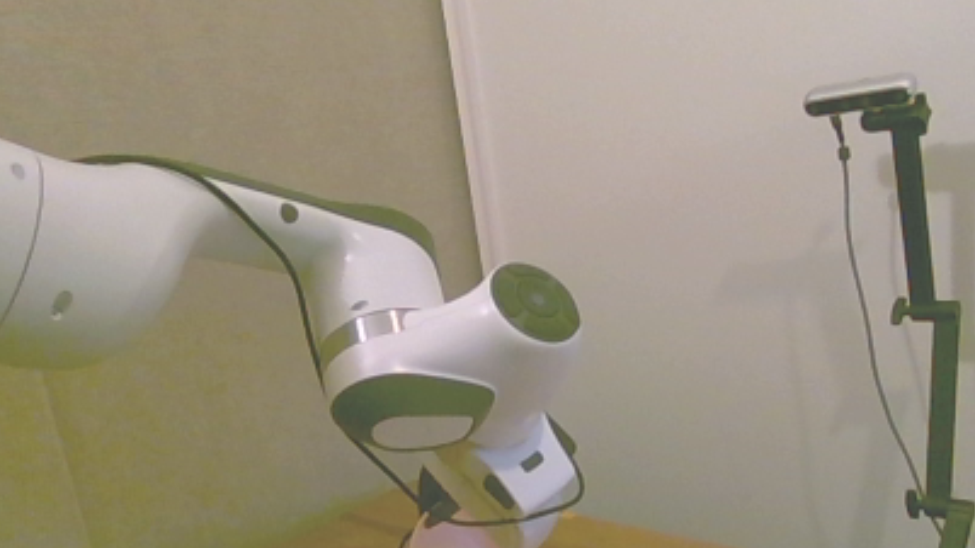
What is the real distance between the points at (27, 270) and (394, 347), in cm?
22.8
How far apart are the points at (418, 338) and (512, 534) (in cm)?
22.5
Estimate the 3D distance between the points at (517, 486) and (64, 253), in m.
0.374
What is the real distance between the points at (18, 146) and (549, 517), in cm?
46.1
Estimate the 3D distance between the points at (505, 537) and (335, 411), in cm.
22.1
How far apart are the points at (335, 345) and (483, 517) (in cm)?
23.5
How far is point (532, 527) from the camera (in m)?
0.759
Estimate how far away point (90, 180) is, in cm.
48.5
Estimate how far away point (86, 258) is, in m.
0.461
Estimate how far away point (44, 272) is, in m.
0.448
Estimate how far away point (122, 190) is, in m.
0.500
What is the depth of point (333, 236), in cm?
65.7
